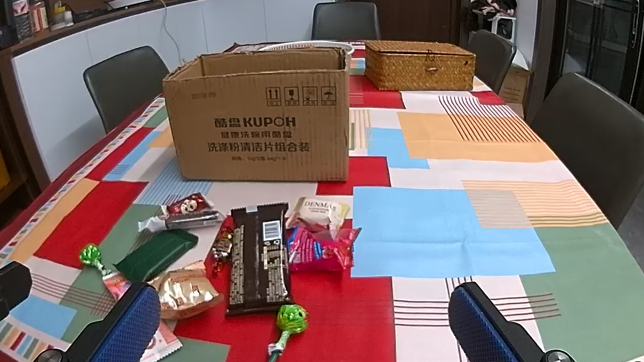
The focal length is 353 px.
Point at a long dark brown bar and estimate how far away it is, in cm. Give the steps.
Position in the image: (258, 257)
Edge pixels: (227, 260), (287, 258)
Apparent span = √((287 - 227)² + (260 - 258)²) = 60 px
Physical span ≈ 5.7 cm
Distance from the camera = focal length × physical span / apparent span = 353 × 5.7 / 60 = 33.5 cm
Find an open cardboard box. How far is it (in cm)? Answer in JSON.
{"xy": [260, 123], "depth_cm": 42.1}
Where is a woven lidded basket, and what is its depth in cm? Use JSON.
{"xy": [420, 64], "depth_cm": 74.3}
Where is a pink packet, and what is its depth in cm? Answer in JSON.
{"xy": [320, 246], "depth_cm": 32.0}
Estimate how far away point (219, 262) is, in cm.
33.8
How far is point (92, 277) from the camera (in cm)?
32.3
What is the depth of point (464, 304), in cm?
9.5
